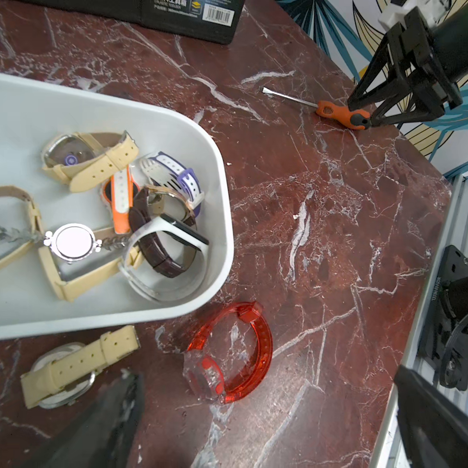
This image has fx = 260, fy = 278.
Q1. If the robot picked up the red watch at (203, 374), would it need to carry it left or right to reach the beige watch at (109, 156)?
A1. Left.

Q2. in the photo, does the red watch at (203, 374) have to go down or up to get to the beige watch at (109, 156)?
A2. Up.

